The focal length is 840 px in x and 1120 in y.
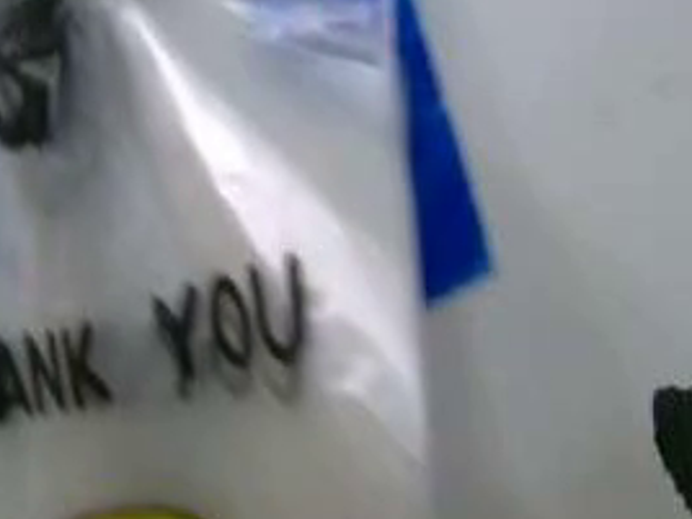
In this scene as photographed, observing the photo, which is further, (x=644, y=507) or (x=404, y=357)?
(x=644, y=507)

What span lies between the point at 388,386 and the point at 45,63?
0.170m

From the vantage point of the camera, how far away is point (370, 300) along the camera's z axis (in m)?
0.304

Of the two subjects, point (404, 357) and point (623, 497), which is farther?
point (623, 497)

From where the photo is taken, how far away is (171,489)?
1.176 ft

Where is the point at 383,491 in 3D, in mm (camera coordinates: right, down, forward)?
(12, 61, 296)

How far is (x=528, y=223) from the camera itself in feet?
1.225

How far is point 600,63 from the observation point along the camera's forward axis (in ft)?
1.179

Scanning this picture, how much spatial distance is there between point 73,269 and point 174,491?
86 mm

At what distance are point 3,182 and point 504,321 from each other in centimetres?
22.8

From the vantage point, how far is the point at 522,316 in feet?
1.246

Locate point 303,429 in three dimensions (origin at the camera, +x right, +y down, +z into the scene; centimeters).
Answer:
(-1.7, 4.8, 31.4)

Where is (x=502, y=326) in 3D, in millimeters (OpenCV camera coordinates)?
(66, 23, 382)

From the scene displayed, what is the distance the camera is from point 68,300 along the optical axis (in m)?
0.362

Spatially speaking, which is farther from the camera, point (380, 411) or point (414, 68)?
point (414, 68)

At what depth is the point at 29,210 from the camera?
0.366 meters

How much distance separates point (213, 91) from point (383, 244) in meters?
0.083

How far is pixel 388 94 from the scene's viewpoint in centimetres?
34.0

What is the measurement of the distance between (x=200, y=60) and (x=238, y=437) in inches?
4.50

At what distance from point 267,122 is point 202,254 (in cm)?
4.6

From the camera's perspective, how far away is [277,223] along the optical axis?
31.6 centimetres
